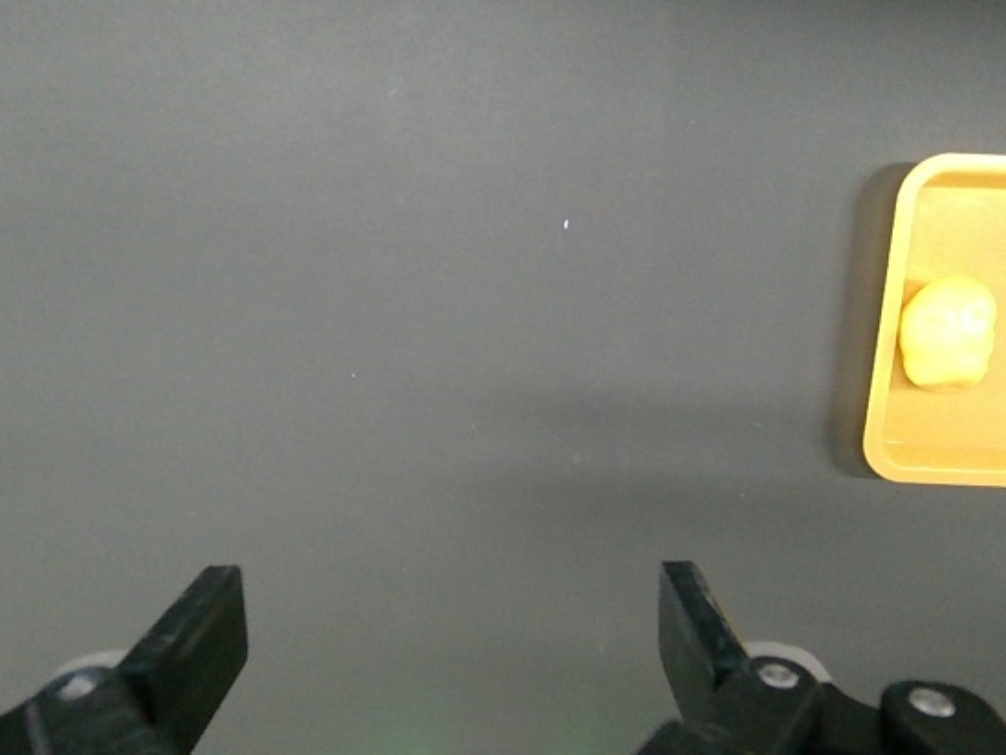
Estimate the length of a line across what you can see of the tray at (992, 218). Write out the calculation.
True size ≈ 26.8 cm
Edges: (972, 154), (972, 484)
Size in pixels = 484 - 154 = 330 px
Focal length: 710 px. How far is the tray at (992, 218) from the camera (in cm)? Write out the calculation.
Distance from the camera = focal length · true size / size in pixels = 710 · 26.8 / 330 = 57.7 cm
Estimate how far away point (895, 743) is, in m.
0.094
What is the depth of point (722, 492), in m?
0.616
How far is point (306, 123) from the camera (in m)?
0.570
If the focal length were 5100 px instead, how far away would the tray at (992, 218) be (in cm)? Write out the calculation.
Distance from the camera = focal length · true size / size in pixels = 5100 · 26.8 / 330 = 414.2 cm
